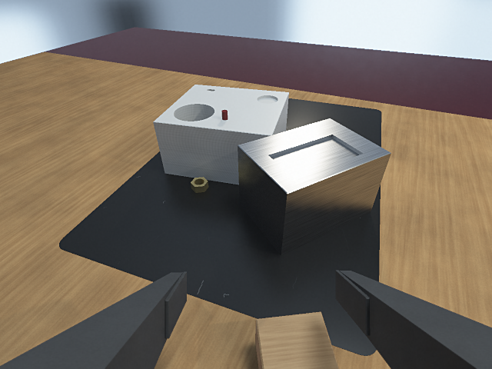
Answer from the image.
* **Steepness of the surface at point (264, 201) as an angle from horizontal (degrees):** 90
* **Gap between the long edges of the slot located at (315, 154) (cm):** 3.7
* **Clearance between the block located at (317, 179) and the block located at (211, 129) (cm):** 0.4
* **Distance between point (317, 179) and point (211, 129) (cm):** 12.3
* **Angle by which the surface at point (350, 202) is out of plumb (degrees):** 0
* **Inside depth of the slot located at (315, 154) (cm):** 0.3
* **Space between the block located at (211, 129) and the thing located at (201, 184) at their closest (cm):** 0.6
